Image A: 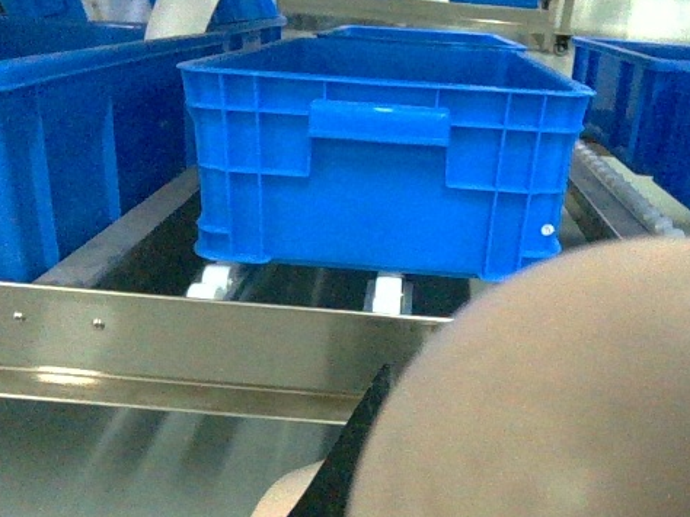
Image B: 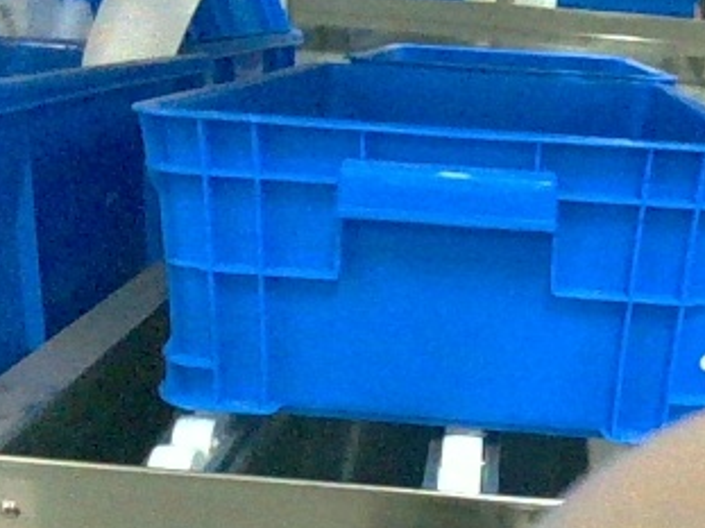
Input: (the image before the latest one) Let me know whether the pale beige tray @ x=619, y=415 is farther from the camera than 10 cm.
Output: nope
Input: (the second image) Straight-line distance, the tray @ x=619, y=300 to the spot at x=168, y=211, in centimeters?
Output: 23.6 cm
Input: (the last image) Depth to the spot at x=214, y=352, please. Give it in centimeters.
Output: 50.7 cm
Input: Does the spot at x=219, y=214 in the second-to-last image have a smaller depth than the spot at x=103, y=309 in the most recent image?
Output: yep
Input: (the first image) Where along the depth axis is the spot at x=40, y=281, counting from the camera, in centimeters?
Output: 45.3 cm
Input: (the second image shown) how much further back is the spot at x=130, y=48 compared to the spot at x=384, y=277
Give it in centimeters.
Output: 27.8 cm
